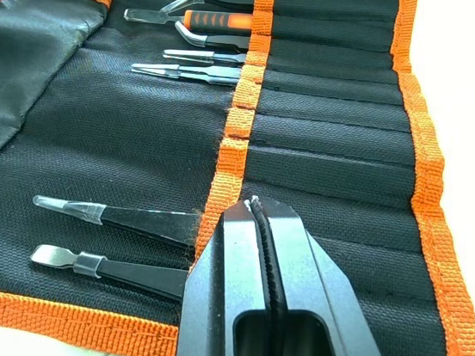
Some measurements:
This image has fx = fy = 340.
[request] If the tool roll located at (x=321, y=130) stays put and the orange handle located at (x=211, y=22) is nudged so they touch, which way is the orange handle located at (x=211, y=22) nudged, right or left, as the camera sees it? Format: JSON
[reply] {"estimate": "right"}
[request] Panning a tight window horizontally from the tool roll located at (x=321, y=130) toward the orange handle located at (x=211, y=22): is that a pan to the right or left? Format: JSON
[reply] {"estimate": "left"}
